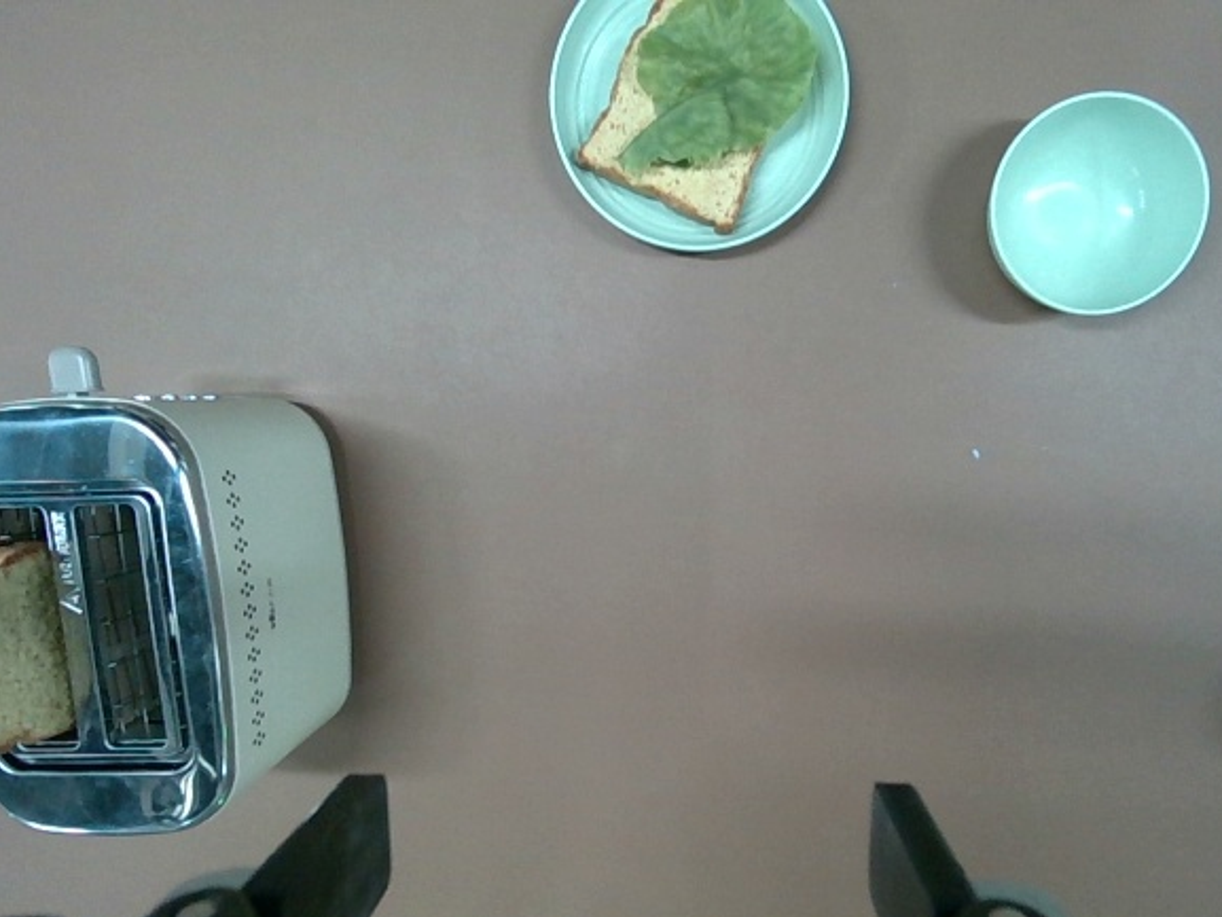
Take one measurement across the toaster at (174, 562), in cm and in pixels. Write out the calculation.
Physical size: about 25.7 cm
Endpoints: (174, 397), (174, 829)
Size in pixels = 829 - 397 = 432 px
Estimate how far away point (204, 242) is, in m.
0.59
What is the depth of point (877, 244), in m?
0.57
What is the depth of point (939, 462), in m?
0.59
